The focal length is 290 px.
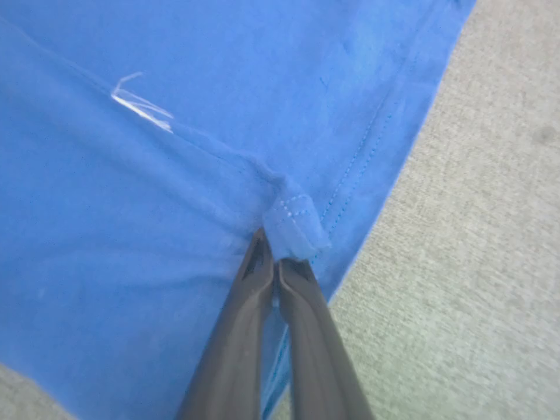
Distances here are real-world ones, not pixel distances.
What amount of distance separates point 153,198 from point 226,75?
57 millimetres

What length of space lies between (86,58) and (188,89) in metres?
0.044

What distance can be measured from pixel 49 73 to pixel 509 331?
197mm

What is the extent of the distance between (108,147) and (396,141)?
0.110 m

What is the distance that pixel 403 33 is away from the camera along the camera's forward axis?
5.25 inches

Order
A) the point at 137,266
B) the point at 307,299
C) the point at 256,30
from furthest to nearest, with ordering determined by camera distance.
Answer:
1. the point at 256,30
2. the point at 137,266
3. the point at 307,299

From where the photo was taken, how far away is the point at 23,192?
0.094m

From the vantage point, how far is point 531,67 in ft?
0.462

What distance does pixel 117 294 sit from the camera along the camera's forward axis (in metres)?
0.091

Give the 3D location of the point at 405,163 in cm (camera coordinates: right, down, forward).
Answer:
(4.9, -1.8, 11.5)

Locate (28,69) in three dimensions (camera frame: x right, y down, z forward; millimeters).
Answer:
(-99, -56, 105)

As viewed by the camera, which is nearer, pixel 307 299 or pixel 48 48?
pixel 307 299

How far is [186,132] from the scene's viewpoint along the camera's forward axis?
106mm

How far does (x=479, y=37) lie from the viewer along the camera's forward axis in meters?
0.141

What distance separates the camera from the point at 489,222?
113 mm

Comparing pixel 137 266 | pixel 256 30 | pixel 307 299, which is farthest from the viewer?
pixel 256 30

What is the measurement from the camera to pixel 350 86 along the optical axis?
12.0cm

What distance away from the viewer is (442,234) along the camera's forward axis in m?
0.109

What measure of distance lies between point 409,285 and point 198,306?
7.3cm

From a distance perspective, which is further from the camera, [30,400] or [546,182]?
[546,182]

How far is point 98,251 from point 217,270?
0.041 m

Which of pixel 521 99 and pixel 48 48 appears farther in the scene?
pixel 521 99

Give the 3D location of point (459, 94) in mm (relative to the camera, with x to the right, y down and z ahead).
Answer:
(78, -50, 128)
